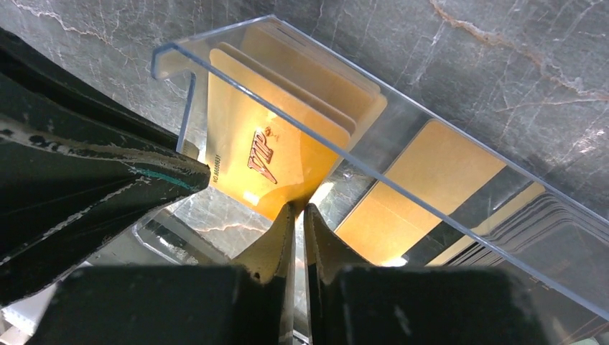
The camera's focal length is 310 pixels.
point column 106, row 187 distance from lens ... 10 cm
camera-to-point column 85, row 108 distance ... 9 cm
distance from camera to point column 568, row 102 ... 11 cm
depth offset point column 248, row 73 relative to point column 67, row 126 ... 3 cm
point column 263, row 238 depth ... 10 cm
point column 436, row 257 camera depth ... 16 cm
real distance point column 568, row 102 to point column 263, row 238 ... 12 cm
